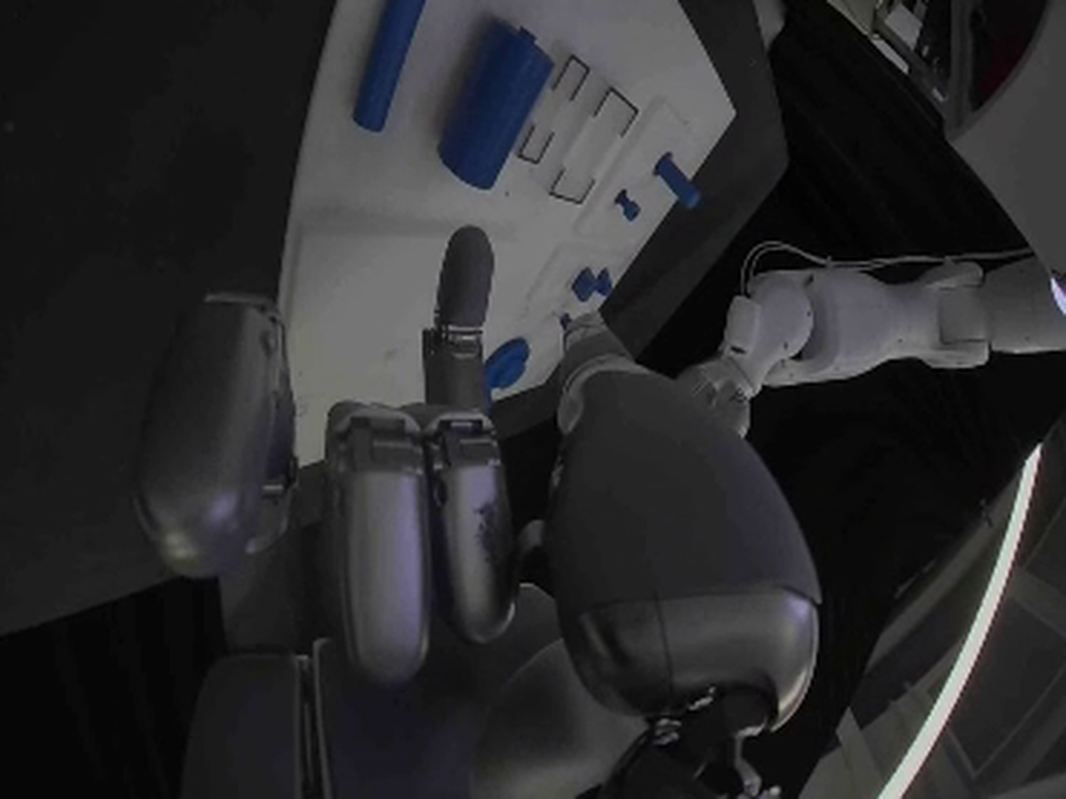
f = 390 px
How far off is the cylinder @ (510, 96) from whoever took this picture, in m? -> ~0.153 m
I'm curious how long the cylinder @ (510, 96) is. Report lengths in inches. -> ~2.4 in
